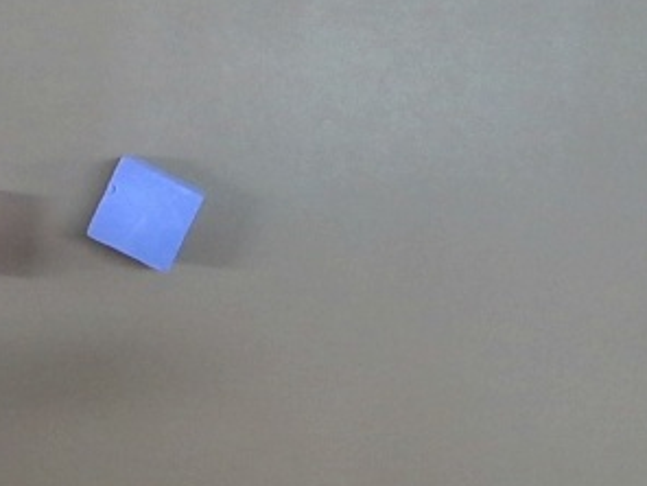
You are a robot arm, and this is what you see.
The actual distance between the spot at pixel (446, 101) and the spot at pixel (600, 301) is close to 0.188 m.
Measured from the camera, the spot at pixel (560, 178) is 0.643 m away.
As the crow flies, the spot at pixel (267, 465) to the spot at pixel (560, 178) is 0.304 m.
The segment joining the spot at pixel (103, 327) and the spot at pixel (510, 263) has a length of 0.304 m.
